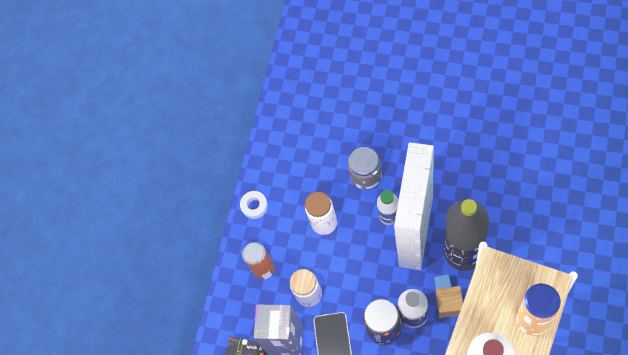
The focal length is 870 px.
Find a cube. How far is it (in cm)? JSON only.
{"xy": [449, 301], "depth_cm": 191.9}
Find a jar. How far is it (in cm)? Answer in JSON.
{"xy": [321, 213], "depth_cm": 194.6}
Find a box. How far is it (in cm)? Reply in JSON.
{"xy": [415, 205], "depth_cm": 176.0}
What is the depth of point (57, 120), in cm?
324.5
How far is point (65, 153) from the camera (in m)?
3.187
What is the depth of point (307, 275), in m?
1.919
